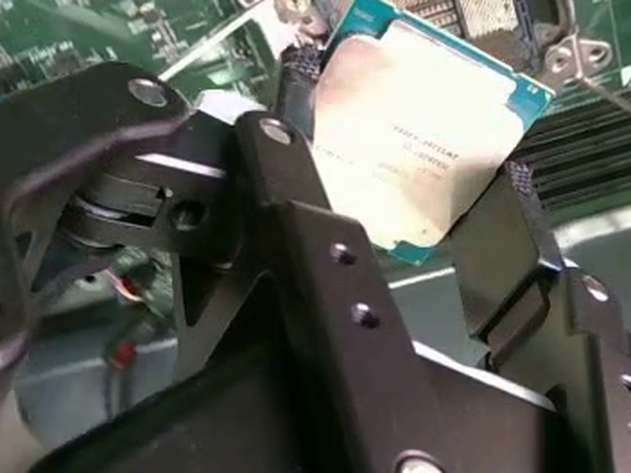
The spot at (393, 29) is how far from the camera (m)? about 0.137 meters
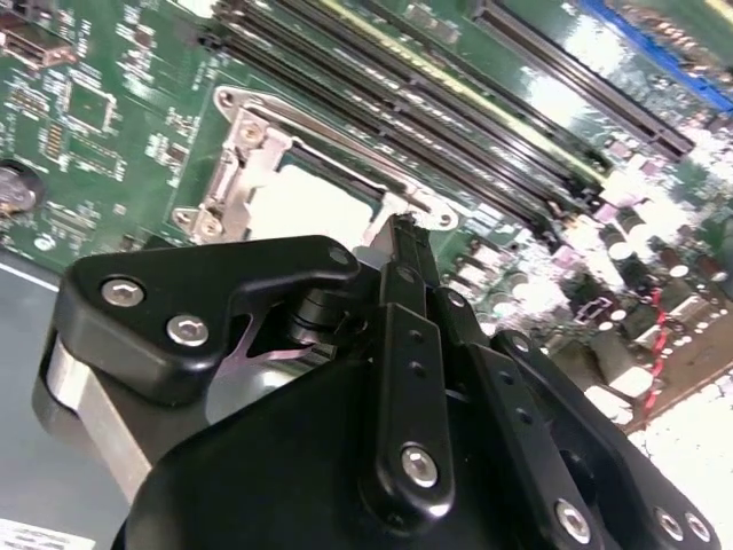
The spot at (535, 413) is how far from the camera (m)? about 0.086 meters
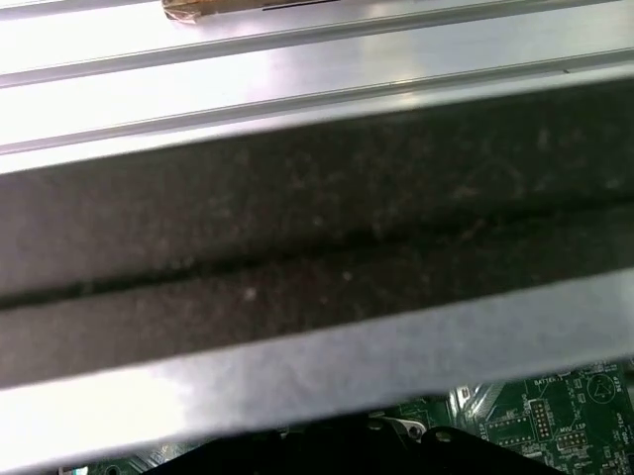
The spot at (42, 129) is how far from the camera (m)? about 0.207 meters
